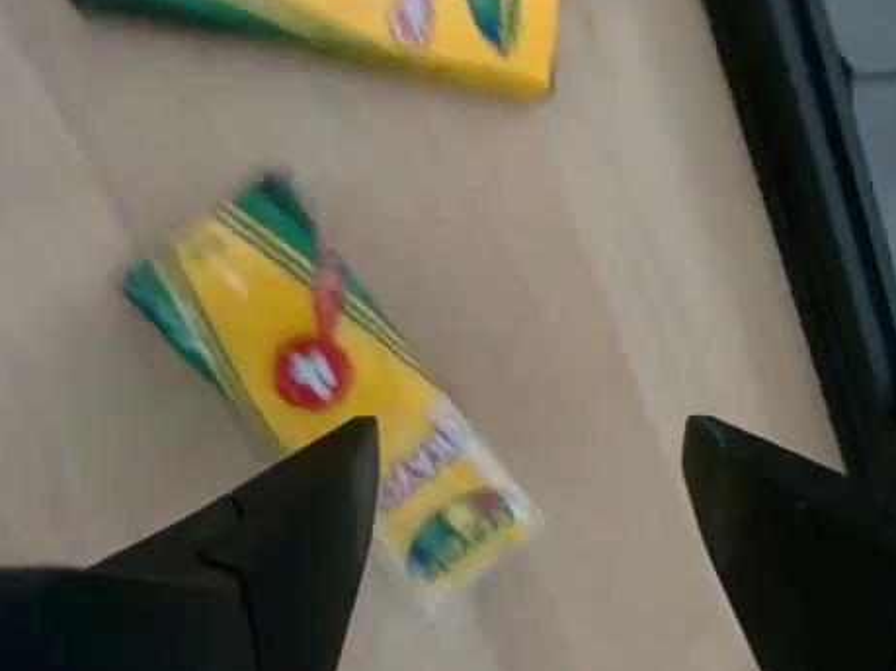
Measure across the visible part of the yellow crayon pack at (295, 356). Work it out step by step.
Physical size: about 9.4 cm
Edge pixels: (193, 221), (467, 581)
Size in the image = sqrt((467 - 193)^2 + (581 - 221)^2) = 452 px
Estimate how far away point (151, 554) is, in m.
0.060
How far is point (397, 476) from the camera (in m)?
0.130
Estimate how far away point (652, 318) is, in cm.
17.6
